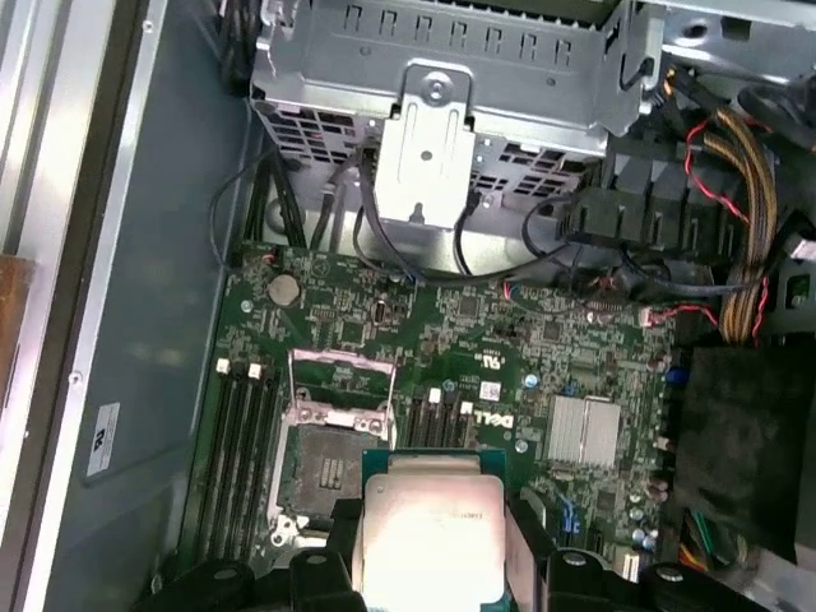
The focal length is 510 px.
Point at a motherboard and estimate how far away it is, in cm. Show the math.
Location: (341, 360)
Edge pixels: (203, 403), (657, 469)
Span in pixels = sqrt((657 - 203)^2 + (469 - 403)^2) = 459 px
True span ≈ 30.4 cm
Depth = focal length * true span / span in pixels = 510 * 30.4 / 459 = 33.8 cm
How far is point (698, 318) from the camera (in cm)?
32.0
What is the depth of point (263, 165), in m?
0.36
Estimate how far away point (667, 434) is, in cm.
33.3
